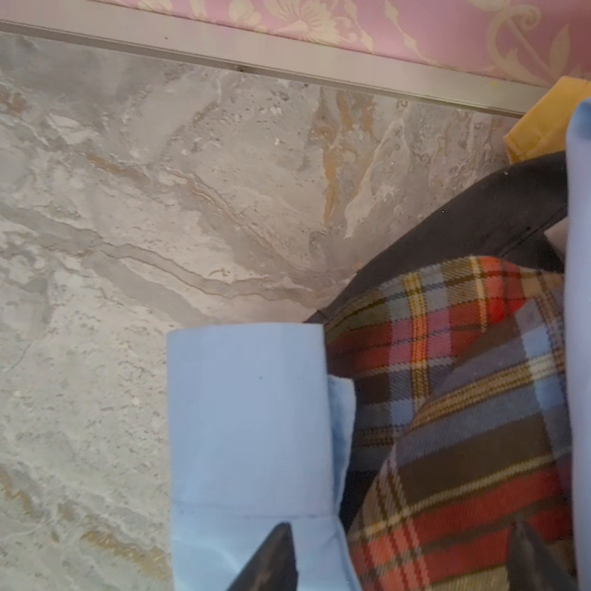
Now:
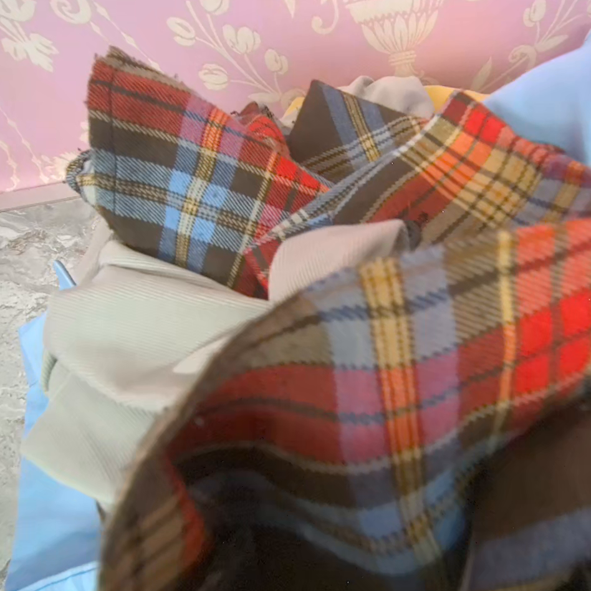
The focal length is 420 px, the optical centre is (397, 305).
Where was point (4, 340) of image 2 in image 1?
out of view
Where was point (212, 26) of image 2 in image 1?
out of view
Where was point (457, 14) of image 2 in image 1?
out of view
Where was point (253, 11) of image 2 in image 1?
out of view
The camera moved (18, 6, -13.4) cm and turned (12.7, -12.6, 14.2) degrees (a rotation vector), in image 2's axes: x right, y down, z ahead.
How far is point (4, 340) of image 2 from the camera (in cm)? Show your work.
Match in image 1: out of view, so can't triangulate
Depth ≈ 34.9 cm
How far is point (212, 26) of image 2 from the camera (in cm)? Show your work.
Match in image 1: out of view, so can't triangulate
Depth ≈ 31.3 cm
